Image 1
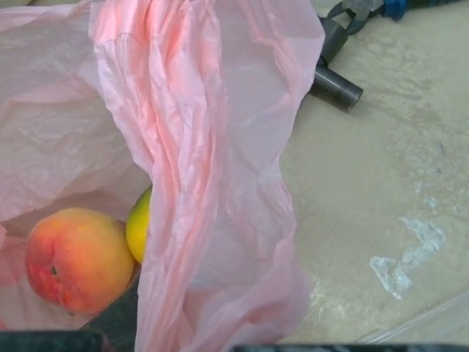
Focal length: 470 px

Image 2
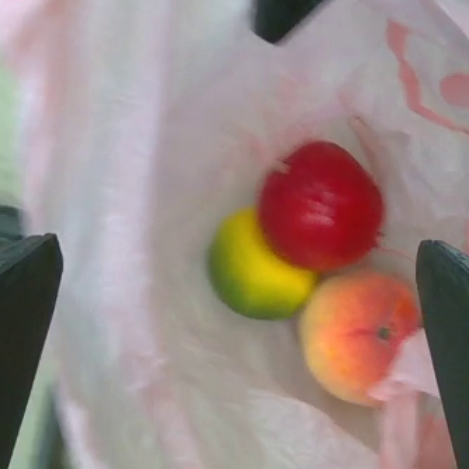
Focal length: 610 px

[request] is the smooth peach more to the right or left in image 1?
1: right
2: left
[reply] 2
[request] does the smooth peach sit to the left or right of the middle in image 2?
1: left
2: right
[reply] 2
